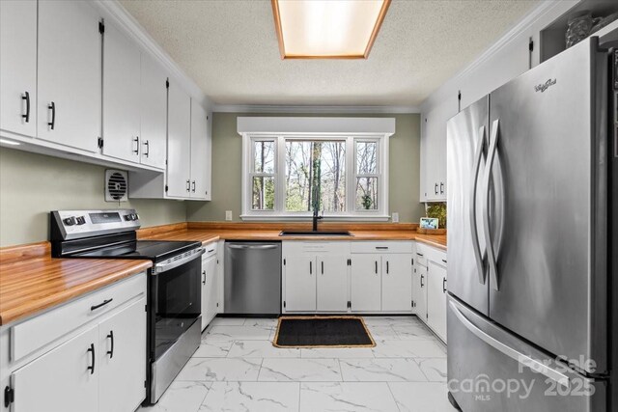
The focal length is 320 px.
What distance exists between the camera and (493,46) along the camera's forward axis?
238 cm

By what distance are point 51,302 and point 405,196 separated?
11.9 feet

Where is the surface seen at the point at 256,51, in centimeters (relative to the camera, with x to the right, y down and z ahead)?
(-41, -121, 252)

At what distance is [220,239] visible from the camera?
3.34 meters

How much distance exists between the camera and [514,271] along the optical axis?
1331 millimetres

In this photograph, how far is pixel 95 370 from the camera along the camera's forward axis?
1383 mm

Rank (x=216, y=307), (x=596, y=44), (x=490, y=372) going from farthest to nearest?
(x=216, y=307) → (x=490, y=372) → (x=596, y=44)

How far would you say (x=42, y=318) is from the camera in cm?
110

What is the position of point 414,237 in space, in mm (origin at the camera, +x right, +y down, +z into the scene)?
(1109, 334, 3385)

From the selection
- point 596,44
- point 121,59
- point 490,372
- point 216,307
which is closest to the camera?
point 596,44

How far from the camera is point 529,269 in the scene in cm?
125

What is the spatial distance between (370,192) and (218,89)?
7.03 feet

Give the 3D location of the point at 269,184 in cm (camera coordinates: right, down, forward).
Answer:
(-49, -27, 406)

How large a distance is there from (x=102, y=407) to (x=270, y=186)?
2888mm

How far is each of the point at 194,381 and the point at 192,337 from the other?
40 centimetres

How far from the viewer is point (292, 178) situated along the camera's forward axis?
13.3 ft

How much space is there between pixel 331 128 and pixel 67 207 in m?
2.74

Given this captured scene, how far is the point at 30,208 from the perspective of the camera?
1787 mm

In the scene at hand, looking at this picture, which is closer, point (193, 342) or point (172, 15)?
point (172, 15)

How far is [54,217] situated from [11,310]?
1123 mm

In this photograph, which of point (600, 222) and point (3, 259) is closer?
point (600, 222)

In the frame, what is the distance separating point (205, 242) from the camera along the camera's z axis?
2857 mm

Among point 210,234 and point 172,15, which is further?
point 210,234
